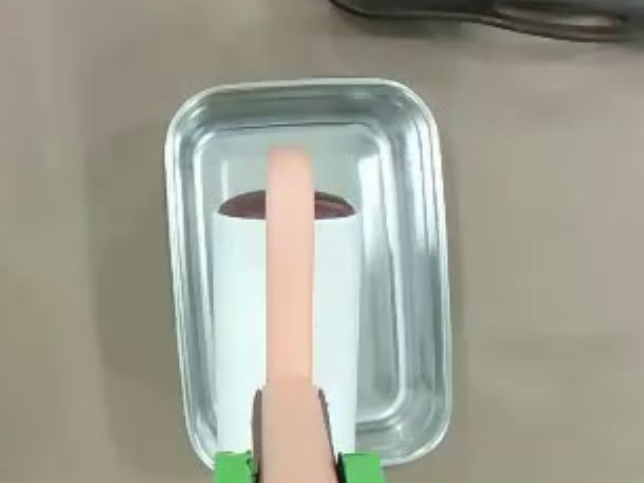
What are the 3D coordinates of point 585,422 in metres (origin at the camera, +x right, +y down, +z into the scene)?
(0.157, 0.105, 0.425)

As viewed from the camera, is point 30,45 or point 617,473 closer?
point 30,45

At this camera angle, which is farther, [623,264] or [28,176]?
[623,264]

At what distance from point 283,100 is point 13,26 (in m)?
0.161

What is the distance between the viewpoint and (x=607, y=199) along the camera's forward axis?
42.8 cm

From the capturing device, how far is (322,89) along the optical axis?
1.172ft

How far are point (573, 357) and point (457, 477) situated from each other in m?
0.097

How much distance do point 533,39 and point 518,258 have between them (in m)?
0.128

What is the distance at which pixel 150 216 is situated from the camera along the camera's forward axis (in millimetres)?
395

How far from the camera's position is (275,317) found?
0.578 ft

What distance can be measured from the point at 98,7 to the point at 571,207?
0.287m

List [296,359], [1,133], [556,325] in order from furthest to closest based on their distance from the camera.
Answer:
[556,325] > [1,133] > [296,359]

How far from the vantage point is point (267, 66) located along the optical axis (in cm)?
40.4

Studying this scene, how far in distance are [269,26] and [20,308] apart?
0.202 meters

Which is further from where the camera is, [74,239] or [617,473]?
[617,473]

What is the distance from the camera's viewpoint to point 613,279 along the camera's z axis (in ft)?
1.404

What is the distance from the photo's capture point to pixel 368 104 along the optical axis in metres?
0.365

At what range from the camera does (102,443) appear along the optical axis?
1.277ft

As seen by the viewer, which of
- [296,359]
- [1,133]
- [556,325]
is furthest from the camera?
[556,325]

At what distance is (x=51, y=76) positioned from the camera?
38.9 centimetres

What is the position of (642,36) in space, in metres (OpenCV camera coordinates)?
(0.196, -0.129, 0.433)

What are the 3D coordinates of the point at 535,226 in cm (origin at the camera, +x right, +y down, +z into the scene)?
(12.0, -1.0, 42.2)

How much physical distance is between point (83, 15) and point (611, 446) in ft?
1.286
